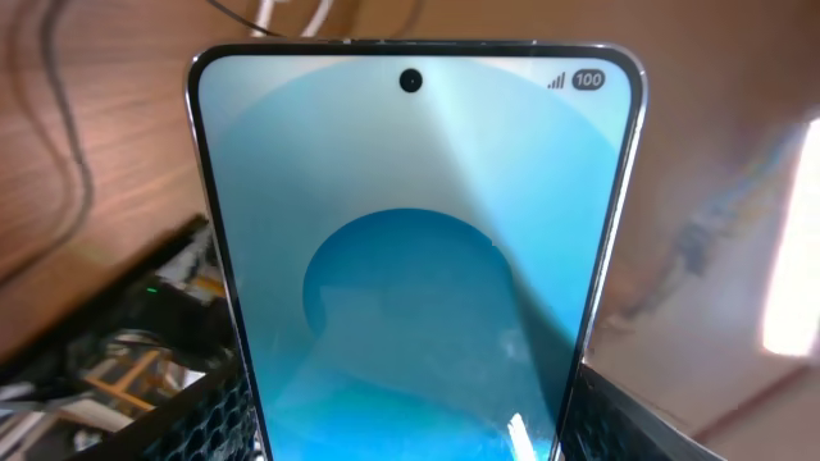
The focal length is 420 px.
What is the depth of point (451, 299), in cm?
7.9
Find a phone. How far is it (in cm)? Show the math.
Position in the image: (414, 161)
Edge pixels: (218, 250), (609, 250)
Size in pixels = 609 − 218 = 391 px
True size ≈ 7.0 cm
Distance from the camera = focal length × true size / size in pixels = 420 × 7.0 / 391 = 7.5 cm
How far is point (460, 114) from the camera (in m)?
0.066
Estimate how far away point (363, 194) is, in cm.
7.1
